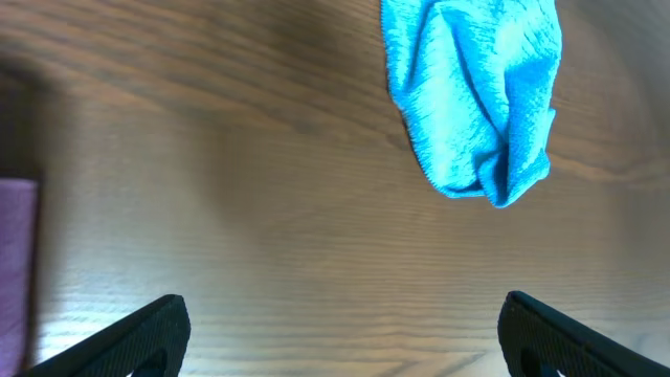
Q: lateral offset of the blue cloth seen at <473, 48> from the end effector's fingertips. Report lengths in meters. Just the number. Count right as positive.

0.120

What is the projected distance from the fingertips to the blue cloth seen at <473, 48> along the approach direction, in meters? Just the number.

0.253

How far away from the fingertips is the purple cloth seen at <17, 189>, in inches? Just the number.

7.3

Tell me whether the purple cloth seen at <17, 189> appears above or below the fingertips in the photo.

above

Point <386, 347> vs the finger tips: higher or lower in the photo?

lower

